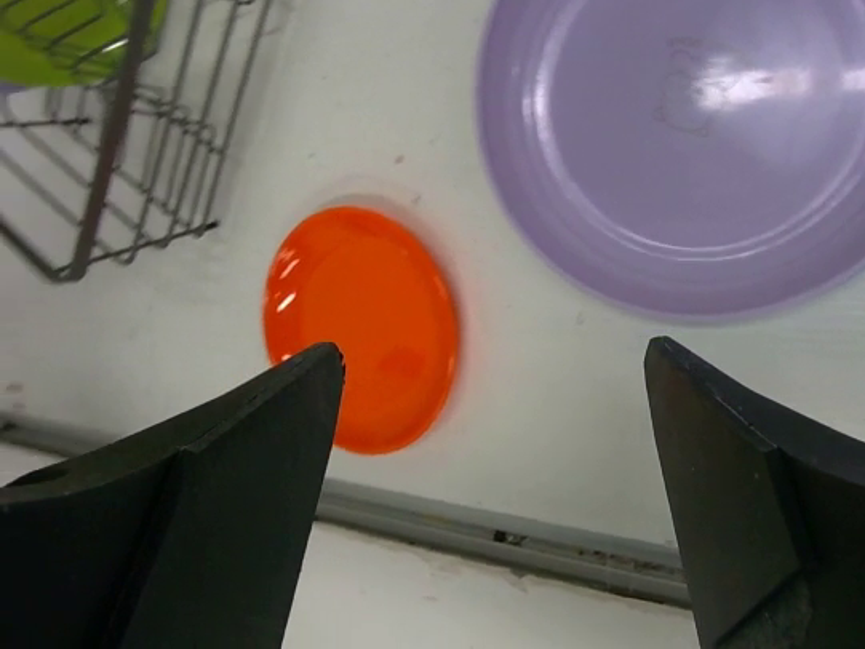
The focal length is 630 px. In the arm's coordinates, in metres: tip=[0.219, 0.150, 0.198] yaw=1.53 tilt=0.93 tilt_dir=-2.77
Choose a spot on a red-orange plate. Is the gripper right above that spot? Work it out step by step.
Red-orange plate: at (365, 328)
Spot straight below the gripper: (660, 300)
Error right in the image: about -0.191 m
Error up in the image: about -0.026 m
Image right, in the arm's axes = (cos(yaw), sin(yaw)) = (cos(1.53), sin(1.53)) = (0.041, 0.999)
Image up, in the arm's axes = (-sin(yaw), cos(yaw)) = (-0.999, 0.041)
Move = error right * image right + error up * image up = -0.191 * (0.041, 0.999) + (-0.026) * (-0.999, 0.041) = (0.018, -0.192) m
Target = tip + move = (0.219, 0.150) + (0.018, -0.192) = (0.237, -0.042) m
Distance to move = sqrt(0.018^2 + (-0.192)^2) = 0.193 m
Lined up (within 0.02 m)? 0.193 >= 0.02, so no
